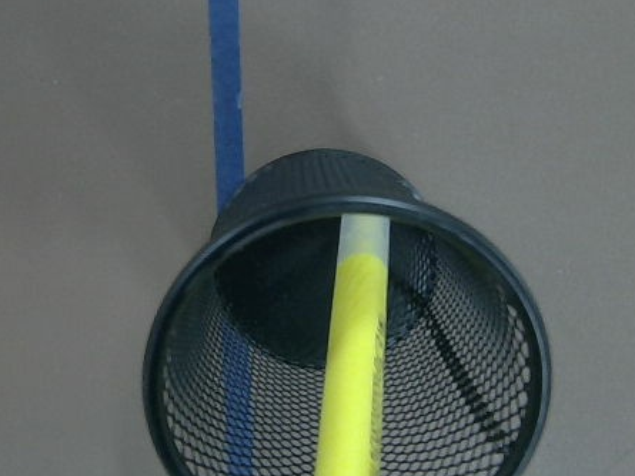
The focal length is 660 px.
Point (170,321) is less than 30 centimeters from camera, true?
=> Yes
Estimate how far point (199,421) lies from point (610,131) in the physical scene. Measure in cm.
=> 16.6 centimeters
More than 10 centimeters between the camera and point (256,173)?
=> Yes
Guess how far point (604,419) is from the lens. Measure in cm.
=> 25.9 centimeters
